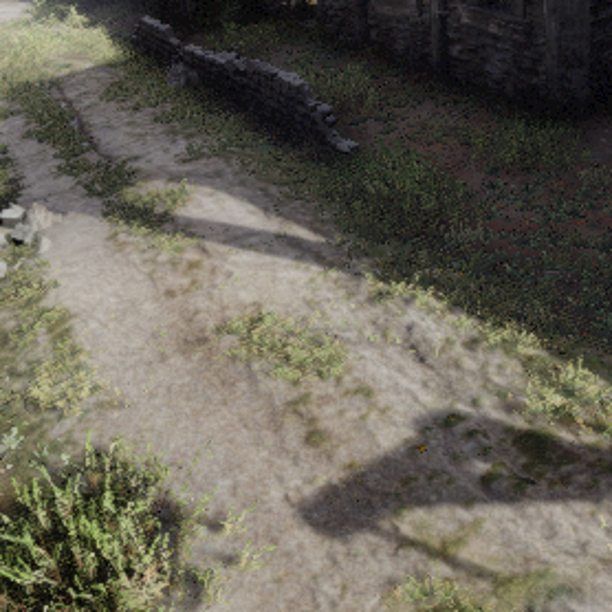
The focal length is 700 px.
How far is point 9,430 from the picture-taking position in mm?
6067

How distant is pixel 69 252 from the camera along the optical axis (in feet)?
27.0

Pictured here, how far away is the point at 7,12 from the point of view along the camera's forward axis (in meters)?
21.2

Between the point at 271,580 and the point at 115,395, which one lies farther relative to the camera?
the point at 115,395

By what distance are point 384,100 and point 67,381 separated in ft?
25.5

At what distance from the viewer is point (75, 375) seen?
6418mm

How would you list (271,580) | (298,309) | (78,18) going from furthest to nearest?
(78,18), (298,309), (271,580)

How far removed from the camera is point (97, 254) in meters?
8.14

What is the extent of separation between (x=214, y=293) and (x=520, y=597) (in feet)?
12.7

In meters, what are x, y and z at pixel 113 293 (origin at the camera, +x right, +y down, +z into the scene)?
(-2.09, -0.14, 7.43)

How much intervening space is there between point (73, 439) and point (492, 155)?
6.53 m

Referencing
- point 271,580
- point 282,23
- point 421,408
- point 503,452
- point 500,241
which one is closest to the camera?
point 271,580

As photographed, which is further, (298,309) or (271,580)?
(298,309)

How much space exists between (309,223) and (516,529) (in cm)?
424

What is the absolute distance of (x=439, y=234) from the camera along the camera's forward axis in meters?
8.28

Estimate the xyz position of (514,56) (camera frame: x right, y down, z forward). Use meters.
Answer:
(3.08, -3.85, 11.09)

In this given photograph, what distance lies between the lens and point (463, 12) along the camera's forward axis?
11.5 m

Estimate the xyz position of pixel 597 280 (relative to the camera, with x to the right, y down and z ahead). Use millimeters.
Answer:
(2630, -320, 7362)

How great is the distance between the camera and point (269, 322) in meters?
6.91

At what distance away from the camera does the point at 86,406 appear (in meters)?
6.20

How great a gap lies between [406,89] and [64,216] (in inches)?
247

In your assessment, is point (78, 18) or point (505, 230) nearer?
point (505, 230)

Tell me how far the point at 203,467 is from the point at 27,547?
4.73 ft
